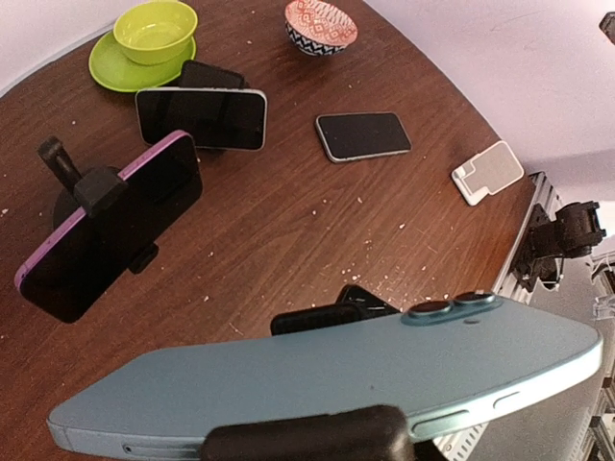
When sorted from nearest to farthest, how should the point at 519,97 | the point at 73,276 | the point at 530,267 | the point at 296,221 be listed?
the point at 73,276 < the point at 296,221 < the point at 530,267 < the point at 519,97

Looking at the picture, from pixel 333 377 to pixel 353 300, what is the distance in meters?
0.30

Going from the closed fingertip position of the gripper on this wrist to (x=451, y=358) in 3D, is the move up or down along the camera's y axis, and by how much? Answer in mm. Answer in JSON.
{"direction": "up", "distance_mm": 24}

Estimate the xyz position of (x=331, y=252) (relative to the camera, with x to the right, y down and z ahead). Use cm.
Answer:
(1.8, 1.4, 38.0)

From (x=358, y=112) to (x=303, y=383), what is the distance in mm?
449

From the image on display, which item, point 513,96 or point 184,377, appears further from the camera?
point 513,96

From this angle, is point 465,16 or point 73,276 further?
point 465,16

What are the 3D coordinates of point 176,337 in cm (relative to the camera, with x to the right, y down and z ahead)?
(-14.1, 9.8, 29.7)

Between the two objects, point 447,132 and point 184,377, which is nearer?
point 184,377

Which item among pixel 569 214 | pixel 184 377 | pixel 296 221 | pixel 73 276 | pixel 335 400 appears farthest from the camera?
pixel 569 214

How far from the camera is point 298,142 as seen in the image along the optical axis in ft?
1.33

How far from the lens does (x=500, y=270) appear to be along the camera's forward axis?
0.48 meters

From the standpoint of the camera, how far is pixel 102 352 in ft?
0.87

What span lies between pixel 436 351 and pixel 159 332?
294mm

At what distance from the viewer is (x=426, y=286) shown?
0.41 m

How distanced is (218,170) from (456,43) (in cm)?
56.7

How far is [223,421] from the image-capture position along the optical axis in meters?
0.06

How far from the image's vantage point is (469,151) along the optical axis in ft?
1.73

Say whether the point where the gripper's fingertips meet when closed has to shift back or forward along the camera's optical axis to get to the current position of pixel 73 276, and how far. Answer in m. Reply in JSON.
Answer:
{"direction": "forward", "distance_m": 0.065}

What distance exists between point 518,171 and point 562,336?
1.472ft

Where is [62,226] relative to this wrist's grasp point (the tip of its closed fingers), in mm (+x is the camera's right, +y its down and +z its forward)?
(-141, -61, 48)

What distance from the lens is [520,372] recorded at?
5.3 centimetres

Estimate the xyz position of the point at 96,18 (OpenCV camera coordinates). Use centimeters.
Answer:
(-33.6, -33.9, 33.5)

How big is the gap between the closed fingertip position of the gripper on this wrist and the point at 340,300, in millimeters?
271

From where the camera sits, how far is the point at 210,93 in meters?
0.29

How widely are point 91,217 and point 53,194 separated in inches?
9.06

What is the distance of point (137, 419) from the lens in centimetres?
5.9
